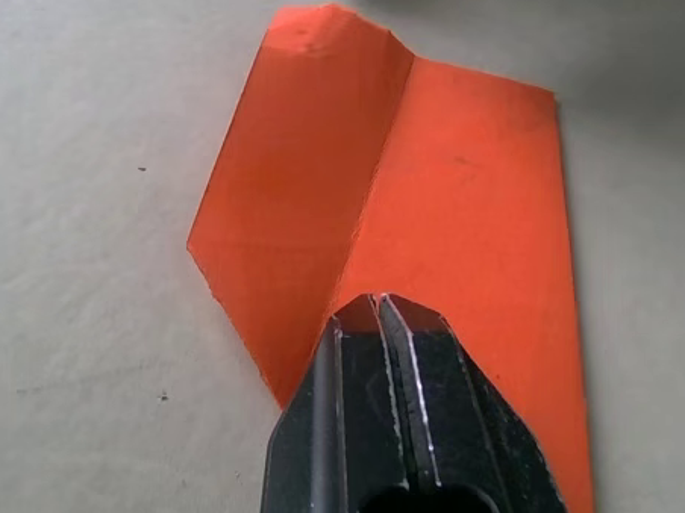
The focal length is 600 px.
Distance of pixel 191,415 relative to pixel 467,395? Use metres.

0.046 metres

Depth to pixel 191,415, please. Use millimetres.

92 millimetres

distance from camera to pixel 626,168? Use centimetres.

14.0 centimetres

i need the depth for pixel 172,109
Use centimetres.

12.5 centimetres

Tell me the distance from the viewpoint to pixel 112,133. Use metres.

0.120 metres

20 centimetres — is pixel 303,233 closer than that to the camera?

Yes

